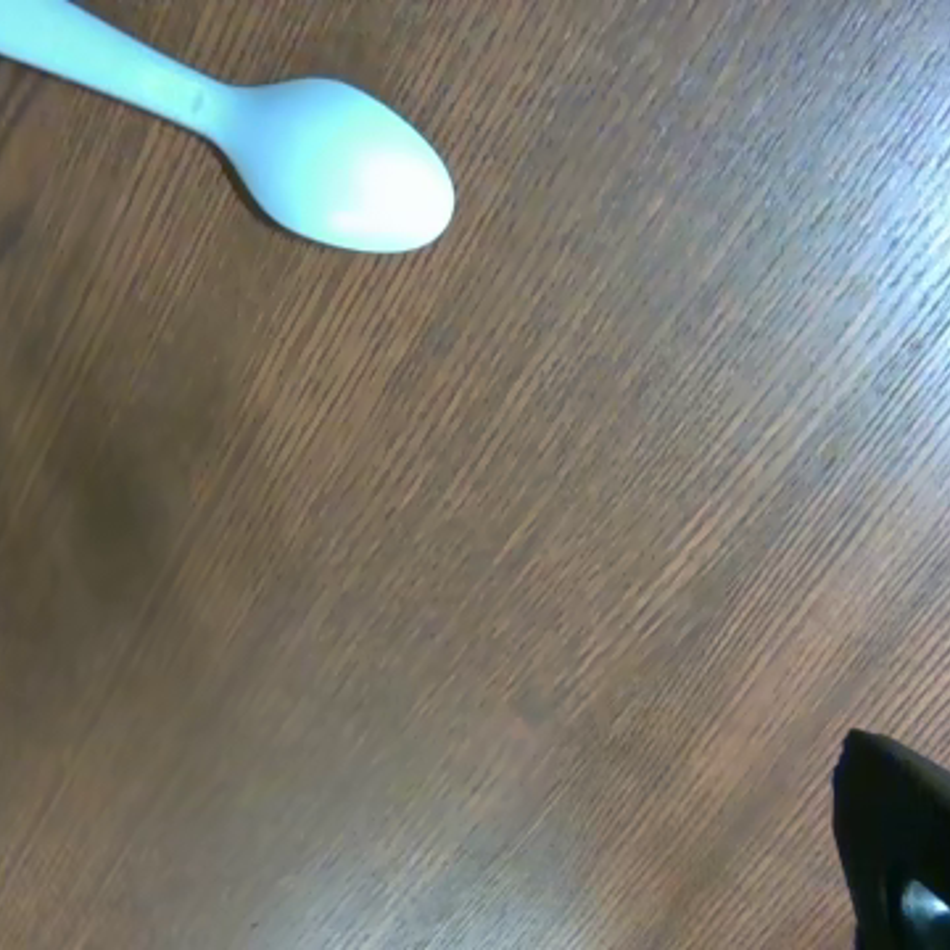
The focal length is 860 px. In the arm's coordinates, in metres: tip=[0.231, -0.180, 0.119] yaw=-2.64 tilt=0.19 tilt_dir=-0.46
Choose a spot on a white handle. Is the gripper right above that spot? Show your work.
White handle: at (130, 69)
Spot straight below the gripper: (436, 474)
Gap right in the image ≈ -0.072 m
Gap up in the image ≈ 0.096 m
Image right, in the arm's axes = (cos(yaw), sin(yaw)) = (cos(-2.64), sin(-2.64)) = (-0.877, -0.481)
Image up, in the arm's axes = (-sin(yaw), cos(yaw)) = (0.481, -0.877)
Move = gap right × image right + gap up × image up = -0.072 × (-0.877, -0.481) + 0.096 × (0.481, -0.877) = (0.109, -0.050) m
Goal = tip + move = (0.231, -0.180) + (0.109, -0.050) = (0.340, -0.230) m
Length of the move = √(0.109² + (-0.050)²) = 0.120 m
Lined up (within 0.02 m)? 0.120 ≥ 0.02, so no
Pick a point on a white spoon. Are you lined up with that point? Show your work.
White spoon: at (341, 170)
Spot straight below the gripper: (436, 474)
Gap right in the image ≈ -0.021 m
Gap up in the image ≈ 0.073 m
Image right, in the arm's axes = (cos(yaw), sin(yaw)) = (cos(-2.64), sin(-2.64)) = (-0.877, -0.481)
Image up, in the arm's axes = (-sin(yaw), cos(yaw)) = (0.481, -0.877)
Move = gap right × image right + gap up × image up = -0.021 × (-0.877, -0.481) + 0.073 × (0.481, -0.877) = (0.054, -0.054) m
Goal = tip + move = (0.231, -0.180) + (0.054, -0.054) = (0.285, -0.234) m
Length of the move = √(0.054² + (-0.054)²) = 0.076 m
Lined up (within 0.02 m)? 0.076 ≥ 0.02, so no
